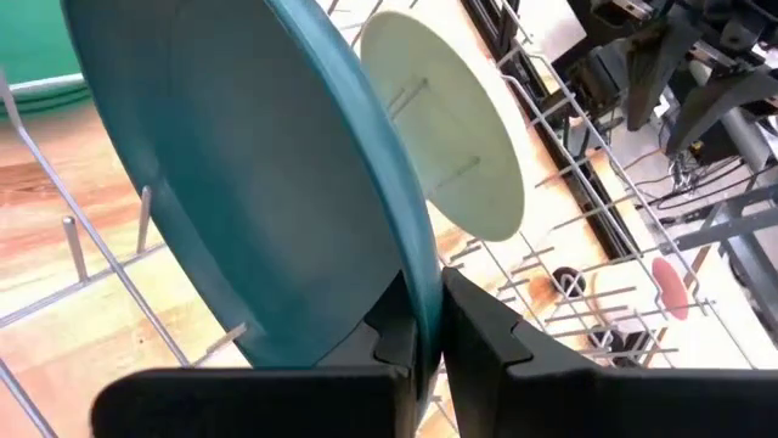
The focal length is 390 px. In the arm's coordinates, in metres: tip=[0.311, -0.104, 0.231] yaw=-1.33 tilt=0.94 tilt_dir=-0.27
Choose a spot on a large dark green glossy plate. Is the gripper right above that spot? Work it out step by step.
Large dark green glossy plate: pixel (241, 214)
Spot straight below the gripper: (227, 355)
Offset right in the image ~ -0.038 m, ignoring height (the point only appears right of the landing spot because of the viewpoint)
Offset up in the image ~ 0.041 m
Image right, in the arm's axes = (cos(yaw), sin(yaw)) = (cos(-1.33), sin(-1.33)) = (0.238, -0.971)
Image up, in the arm's axes = (-sin(yaw), cos(yaw)) = (0.971, 0.238)
Move = offset right * image right + offset up * image up = -0.038 * (0.238, -0.971) + 0.041 * (0.971, 0.238) = (0.031, 0.047) m
Target = tip + move = (0.311, -0.104) + (0.031, 0.047) = (0.342, -0.057) m
Distance to move = sqrt(0.031**2 + 0.047**2) = 0.056 m
Lined up (within 0.02 m)? 0.056 >= 0.02, so no
